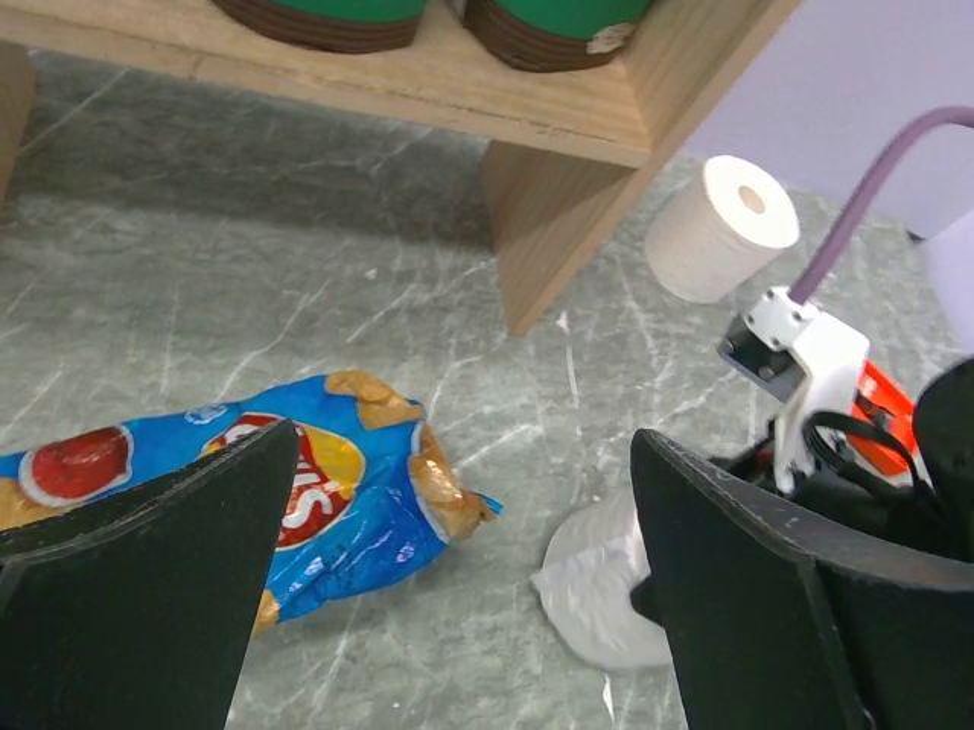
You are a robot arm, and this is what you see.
- With the gripper opened to 30 centimetres, will the roll at pixel (728,224) fit between the fingers?
- Yes.
- Between the blue snack bag at pixel (376,505) and the roll at pixel (728,224), how far is it?
- 40.7 centimetres.
- Depth reading at the blue snack bag at pixel (376,505)?
- 31.6 centimetres.
- camera to the roll at pixel (728,224) distance pls
- 53.5 centimetres.
